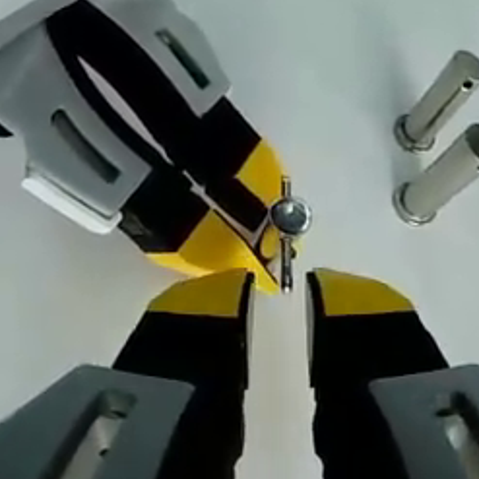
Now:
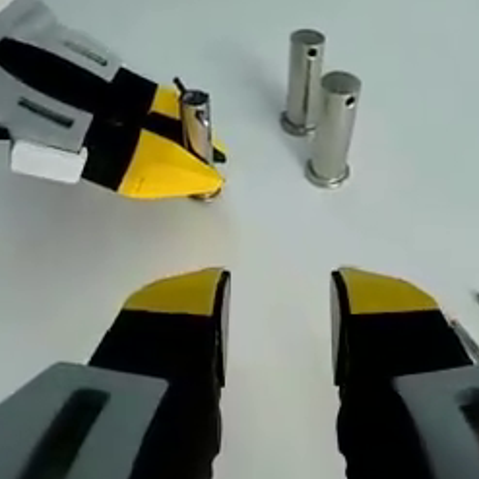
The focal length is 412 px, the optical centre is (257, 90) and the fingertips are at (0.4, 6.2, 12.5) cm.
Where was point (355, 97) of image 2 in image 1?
out of view
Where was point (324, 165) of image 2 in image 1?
[417, 199]
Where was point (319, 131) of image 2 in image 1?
[434, 167]
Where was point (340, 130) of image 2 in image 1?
[455, 183]
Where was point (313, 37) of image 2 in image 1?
[475, 67]
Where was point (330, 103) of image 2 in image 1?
[463, 157]
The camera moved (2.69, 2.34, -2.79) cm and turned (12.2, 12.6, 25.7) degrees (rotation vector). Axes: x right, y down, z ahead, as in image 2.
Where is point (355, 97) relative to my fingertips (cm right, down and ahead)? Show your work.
In image 1: out of view, so can't triangulate
Estimated depth ≈ 19.1 cm
Right of the camera = (x − centre x) × depth / focal length = (355 − 257) × 19.1 / 412 = 4.5 cm
Down from the camera = (y − centre y) × depth / focal length = (97 − 90) × 19.1 / 412 = 0.3 cm
Offset = (right, down, depth) − fingertips = (4.5, 0.3, 19.1) − (0.4, 6.2, 12.5) = (4.1, -5.9, 6.6) cm
If I closed now, would that point be between the fingertips? no
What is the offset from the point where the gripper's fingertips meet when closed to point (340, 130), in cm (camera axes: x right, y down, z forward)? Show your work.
In image 1: (455, 183)
Lens distortion: significant, but it mostly cancels in the depth
With the camera's turn undone = (455, 183) rotated by (-12.2, -12.6, -25.7) degrees = (400, 191)
Parallax in y = 191 − 130 = 61 px
Pixels from centre = 191 − 90 = 101 px
Depth = (focal length × move down − pixels from centre × move ahead) / parallax = (412 × 2.34 − 101 × (-2.79)) / 61 = (964.08 − (-281.79)) / 61 = 1245.87 / 61 = 20.4 cm
Right of the camera = (x − centre x) × depth / focal length = (340 − 257) × 20.4 / 412 = 4.1 cm
Down from the camera = (y − centre y) × depth / focal length = (130 − 90) × 20.4 / 412 = 2.0 cm
Offset = (right, down, depth) − fingertips = (4.1, 2.0, 20.4) − (0.4, 6.2, 12.5) = (3.7, -4.2, 7.9) cm
If I closed now, would that point be between the fingertips? no
